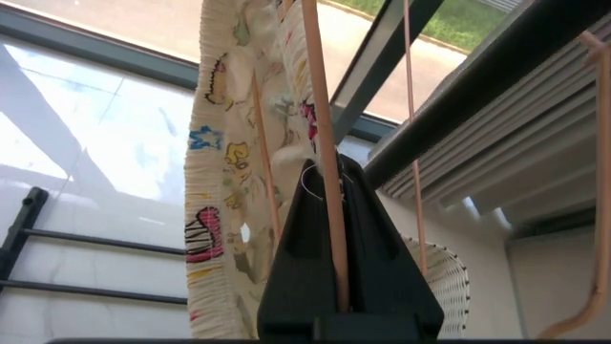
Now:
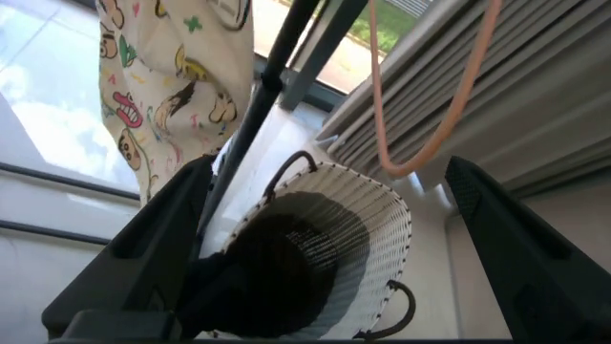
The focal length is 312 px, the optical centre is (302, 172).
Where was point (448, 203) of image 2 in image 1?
[508, 224]
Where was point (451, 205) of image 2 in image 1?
[511, 228]
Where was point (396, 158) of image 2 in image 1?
[449, 188]
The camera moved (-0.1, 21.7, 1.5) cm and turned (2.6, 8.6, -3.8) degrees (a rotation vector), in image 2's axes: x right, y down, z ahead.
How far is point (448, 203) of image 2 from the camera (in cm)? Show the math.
Match in image 1: (508, 224)
Lens distortion: small
Without the rotation = (508, 224) rotated by (-2.6, -8.6, 3.8) degrees = (444, 245)
Shift in y = 245 − 203 = 42 px
Pixels from centre = 245 − 172 = 73 px
Depth = (focal length × move down − pixels from centre × move ahead) / shift = (312 × 21.7 − 73 × 1.5) / 42 = (6770.4 − 109.5) / 42 = 6660.9 / 42 = 158.6 cm
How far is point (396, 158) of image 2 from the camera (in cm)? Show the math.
Match in image 1: (449, 188)
Lens distortion: small
Without the rotation = (449, 188) rotated by (-2.6, -8.6, 3.8) degrees = (394, 209)
Shift in y = 209 − 158 = 51 px
Pixels from centre = 209 − 172 = 37 px
Depth = (focal length × move down − pixels from centre × move ahead) / shift = (312 × 21.7 − 37 × 1.5) / 51 = (6770.4 − 55.5) / 51 = 6714.9 / 51 = 131.7 cm
